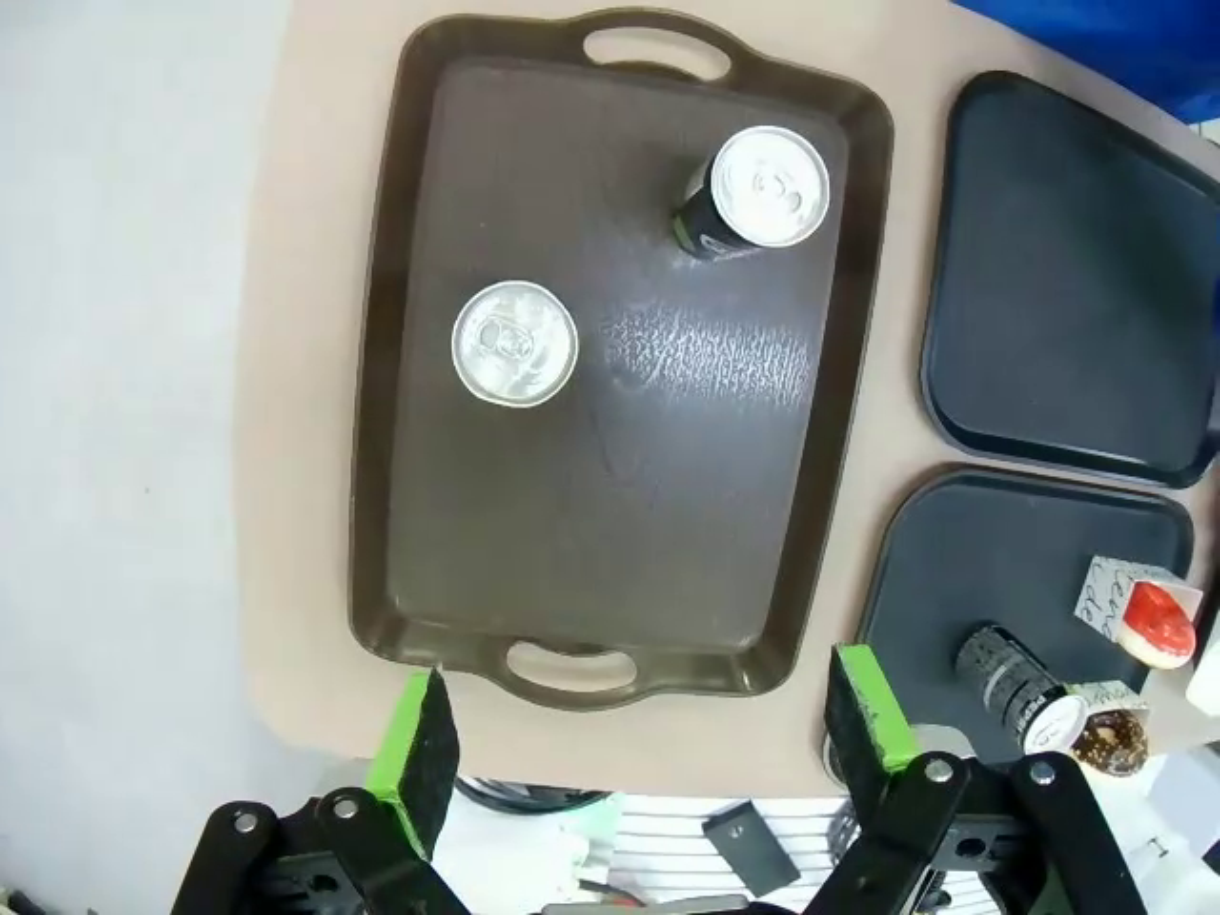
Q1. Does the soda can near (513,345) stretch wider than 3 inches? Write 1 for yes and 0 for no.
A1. 0

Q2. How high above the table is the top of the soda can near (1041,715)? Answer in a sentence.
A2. The top of the soda can near (1041,715) is 4.6 inches above the table.

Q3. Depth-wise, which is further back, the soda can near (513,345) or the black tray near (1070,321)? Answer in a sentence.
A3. Of the soda can near (513,345) and the black tray near (1070,321), the one with the larger depth is the black tray.

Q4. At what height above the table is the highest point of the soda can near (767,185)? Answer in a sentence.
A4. The top of the soda can near (767,185) is 4.8 inches above the table.

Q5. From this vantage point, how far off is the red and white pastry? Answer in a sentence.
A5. The depth of the red and white pastry is 15.1 inches.

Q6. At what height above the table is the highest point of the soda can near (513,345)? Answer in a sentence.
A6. Measured up from the table, the highest point of the soda can near (513,345) is at 4.9 inches.

